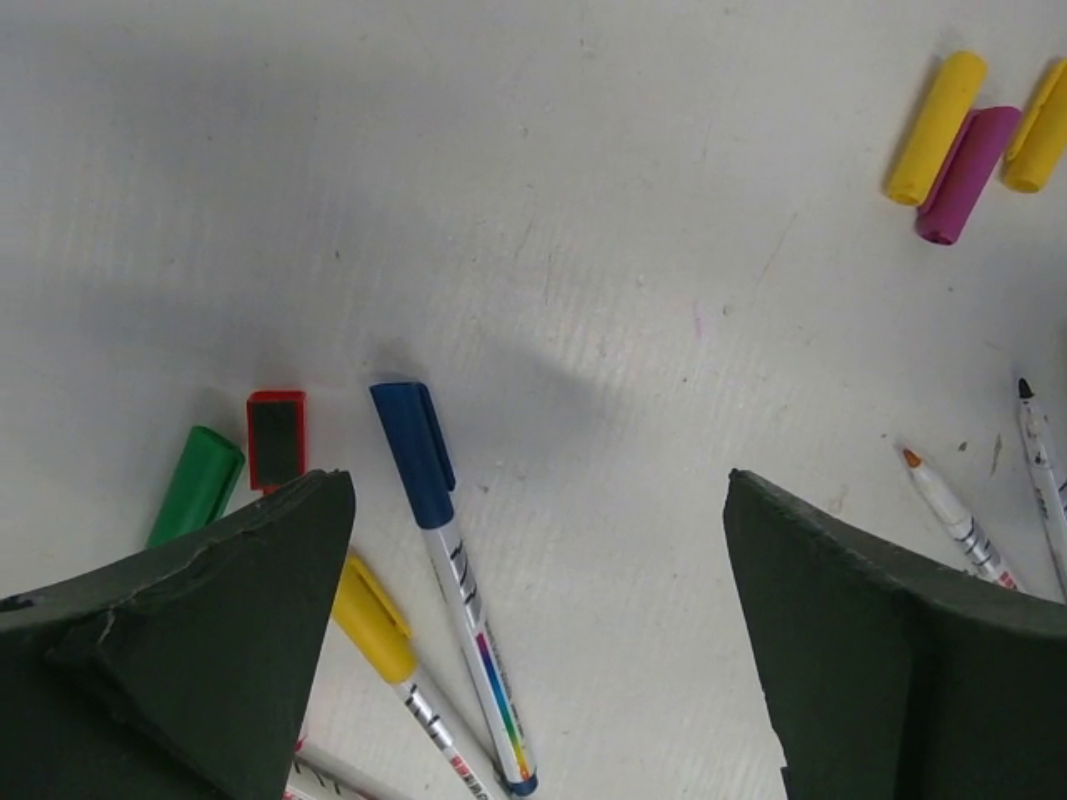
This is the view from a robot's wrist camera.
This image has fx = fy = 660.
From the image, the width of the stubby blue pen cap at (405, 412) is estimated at 1.4 cm.
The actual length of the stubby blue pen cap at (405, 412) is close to 4.0 cm.
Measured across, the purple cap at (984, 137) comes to 1.3 cm.
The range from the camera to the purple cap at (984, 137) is 19.2 cm.
